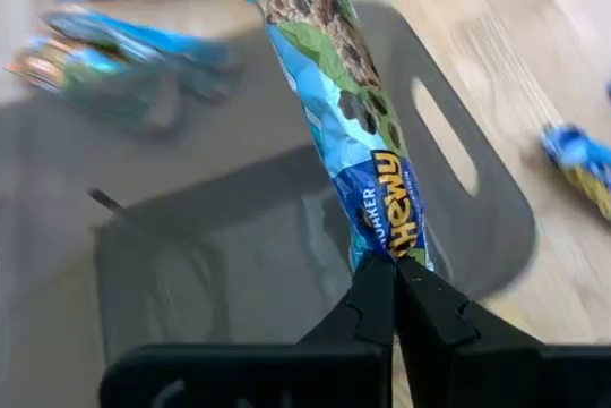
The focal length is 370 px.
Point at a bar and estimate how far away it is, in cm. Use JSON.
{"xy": [383, 252], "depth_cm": 9.9}
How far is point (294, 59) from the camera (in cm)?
10.3
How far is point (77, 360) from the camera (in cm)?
18.0
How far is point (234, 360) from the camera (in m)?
0.03
